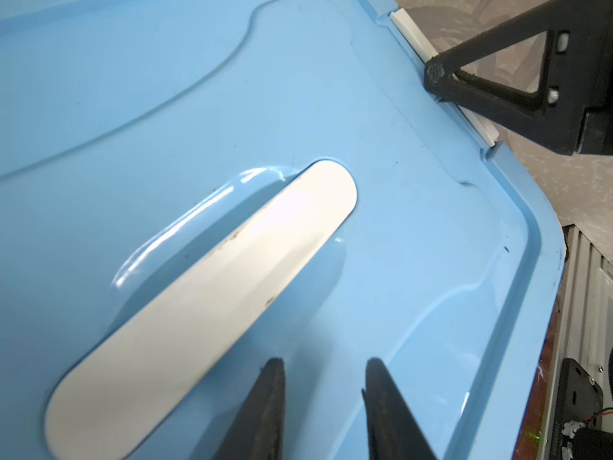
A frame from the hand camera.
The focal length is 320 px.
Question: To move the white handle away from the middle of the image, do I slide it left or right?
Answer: left

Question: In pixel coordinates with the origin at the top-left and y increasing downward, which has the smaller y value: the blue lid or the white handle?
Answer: the blue lid

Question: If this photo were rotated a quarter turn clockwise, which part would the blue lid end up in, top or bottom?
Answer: top

